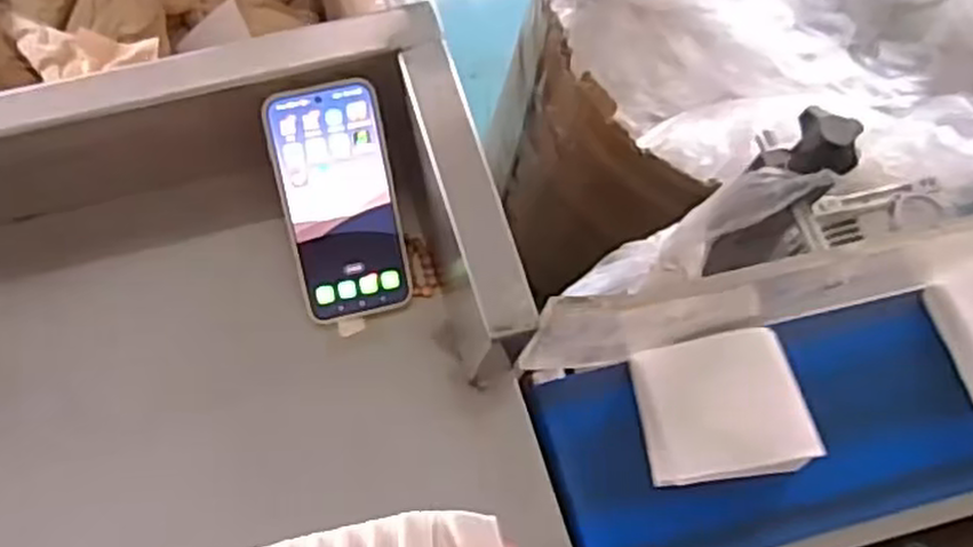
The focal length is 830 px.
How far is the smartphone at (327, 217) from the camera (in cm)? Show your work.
Opposite edges: (316, 85), (366, 318)
Real span across the line of sight ≈ 16.1 cm
Apparent span = √((366 - 316)² + (318 - 85)²) = 238 px
Depth = focal length × real span / apparent span = 830 × 16.1 / 238 = 56.1 cm
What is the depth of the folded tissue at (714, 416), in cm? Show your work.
Opposite edges: (641, 426), (801, 392)
Real span across the line of sight ≈ 10.9 cm
Apparent span = √((801 - 641)² + (426 - 392)²) = 164 px
Depth = focal length × real span / apparent span = 830 × 10.9 / 164 = 55.2 cm
